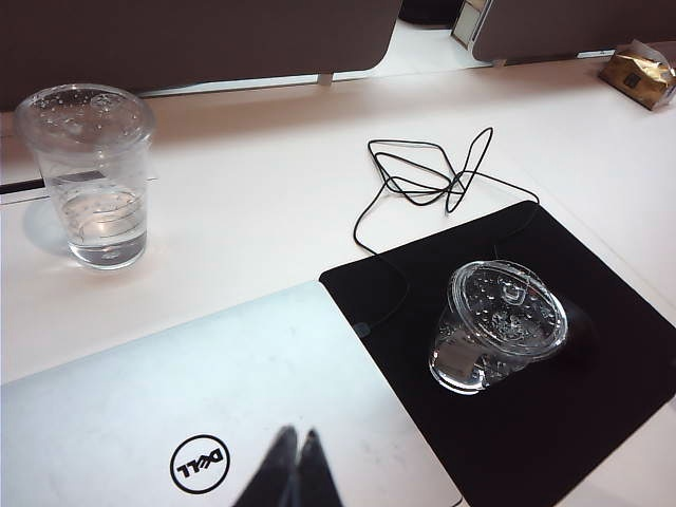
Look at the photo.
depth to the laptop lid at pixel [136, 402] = 35.8 cm
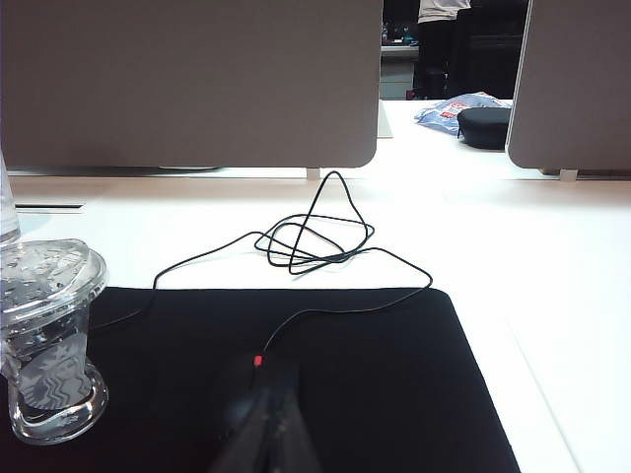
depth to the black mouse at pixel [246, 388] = 28.1 cm
